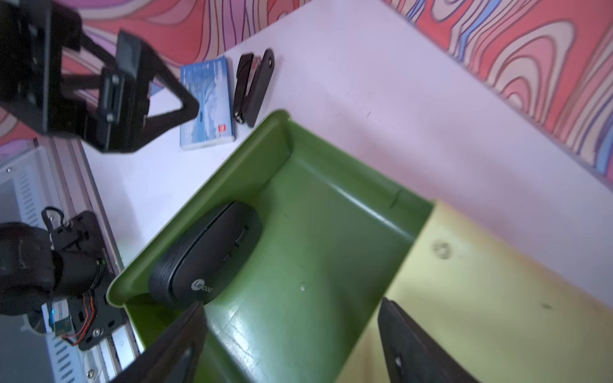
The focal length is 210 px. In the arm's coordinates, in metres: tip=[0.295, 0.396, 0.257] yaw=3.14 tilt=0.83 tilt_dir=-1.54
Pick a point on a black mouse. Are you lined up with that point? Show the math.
Black mouse: pixel (199, 282)
Spot straight below the gripper: (303, 288)
Error right in the image ≈ -0.081 m
Error up in the image ≈ 0.010 m
Image right, in the arm's axes = (cos(yaw), sin(yaw)) = (cos(3.14), sin(3.14)) = (-1.000, 0.002)
Image up, in the arm's axes = (-sin(yaw), cos(yaw)) = (-0.002, -1.000)
Move = error right × image right + error up × image up = -0.081 × (-1.000, 0.002) + 0.010 × (-0.002, -1.000) = (0.081, -0.010) m
New position = tip + move = (0.295, 0.396) + (0.081, -0.010) = (0.376, 0.386) m
Distance to move = √(0.081² + (-0.010)²) = 0.082 m
Lined up (within 0.02 m)? 0.082 ≥ 0.02, so no
